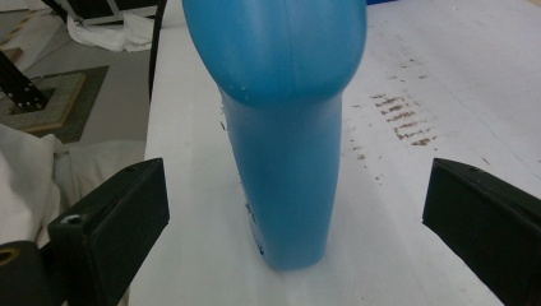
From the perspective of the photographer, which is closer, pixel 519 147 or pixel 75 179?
pixel 519 147

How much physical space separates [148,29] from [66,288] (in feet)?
6.269

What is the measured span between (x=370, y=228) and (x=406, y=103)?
14.0 cm

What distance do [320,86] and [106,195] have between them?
61 millimetres

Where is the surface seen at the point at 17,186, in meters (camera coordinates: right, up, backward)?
(-0.301, -0.040, -0.328)

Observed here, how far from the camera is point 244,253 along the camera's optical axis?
18.8cm

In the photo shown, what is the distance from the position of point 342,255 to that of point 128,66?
5.636 ft

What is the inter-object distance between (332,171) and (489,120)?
0.730 feet

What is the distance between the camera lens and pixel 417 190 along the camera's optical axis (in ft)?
0.674

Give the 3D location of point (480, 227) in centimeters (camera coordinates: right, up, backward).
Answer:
(5.7, -2.0, -7.4)

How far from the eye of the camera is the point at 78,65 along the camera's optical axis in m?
1.619

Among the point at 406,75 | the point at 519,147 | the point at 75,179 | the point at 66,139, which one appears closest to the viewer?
the point at 519,147

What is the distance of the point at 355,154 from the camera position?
0.761ft

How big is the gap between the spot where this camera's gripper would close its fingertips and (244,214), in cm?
10.5

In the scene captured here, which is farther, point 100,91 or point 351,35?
point 100,91

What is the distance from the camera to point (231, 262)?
0.606 ft

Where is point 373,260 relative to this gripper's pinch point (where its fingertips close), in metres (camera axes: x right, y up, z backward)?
(0.058, -0.061, -0.065)

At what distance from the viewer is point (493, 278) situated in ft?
0.233

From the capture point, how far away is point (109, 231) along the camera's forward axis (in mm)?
63

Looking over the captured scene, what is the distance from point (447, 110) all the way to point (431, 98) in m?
0.019

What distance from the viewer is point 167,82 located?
1.064ft

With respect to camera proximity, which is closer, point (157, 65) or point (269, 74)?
point (269, 74)

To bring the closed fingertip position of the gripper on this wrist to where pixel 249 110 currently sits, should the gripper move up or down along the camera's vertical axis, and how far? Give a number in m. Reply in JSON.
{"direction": "up", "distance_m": 0.020}

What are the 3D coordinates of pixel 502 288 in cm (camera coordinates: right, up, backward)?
(5.8, -3.4, -6.9)

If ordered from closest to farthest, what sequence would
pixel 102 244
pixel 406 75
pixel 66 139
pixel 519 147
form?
1. pixel 102 244
2. pixel 519 147
3. pixel 406 75
4. pixel 66 139

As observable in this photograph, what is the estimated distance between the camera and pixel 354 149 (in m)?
0.235

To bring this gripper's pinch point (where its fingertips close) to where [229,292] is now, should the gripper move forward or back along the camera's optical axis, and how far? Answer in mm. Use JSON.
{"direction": "forward", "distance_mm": 60}
